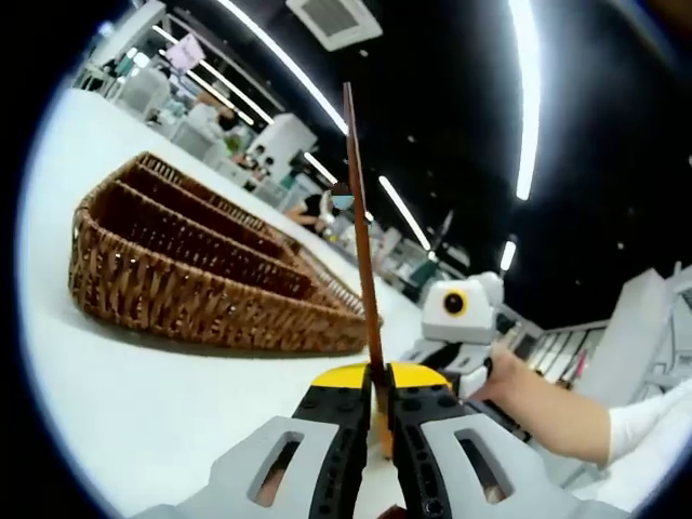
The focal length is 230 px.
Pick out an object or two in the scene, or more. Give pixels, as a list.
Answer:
- brown wicker basket [207, 270]
- white counter [129, 399]
- thin brown stick-like utensil [362, 239]

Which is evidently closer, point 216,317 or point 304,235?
point 216,317

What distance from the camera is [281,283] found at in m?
0.250

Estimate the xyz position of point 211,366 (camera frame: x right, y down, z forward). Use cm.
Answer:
(-9.8, 6.1, 10.7)

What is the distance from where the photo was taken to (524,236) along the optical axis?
3009 millimetres

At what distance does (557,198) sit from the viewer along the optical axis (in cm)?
194.6

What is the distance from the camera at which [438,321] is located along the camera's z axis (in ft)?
0.734

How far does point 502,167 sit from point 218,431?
3.059 metres

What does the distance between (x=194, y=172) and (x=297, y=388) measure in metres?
0.710

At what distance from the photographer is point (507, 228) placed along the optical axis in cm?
319.6

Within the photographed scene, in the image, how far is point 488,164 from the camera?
2.405m

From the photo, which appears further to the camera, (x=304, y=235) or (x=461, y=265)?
(x=461, y=265)

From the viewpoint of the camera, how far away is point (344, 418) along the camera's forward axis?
0.061 meters

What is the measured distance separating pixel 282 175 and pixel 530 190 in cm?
389.5

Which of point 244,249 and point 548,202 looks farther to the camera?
point 548,202

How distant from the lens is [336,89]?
2511mm

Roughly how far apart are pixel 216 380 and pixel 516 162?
292.9cm

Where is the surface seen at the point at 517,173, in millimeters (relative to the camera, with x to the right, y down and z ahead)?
(1781, -1120, 2170)
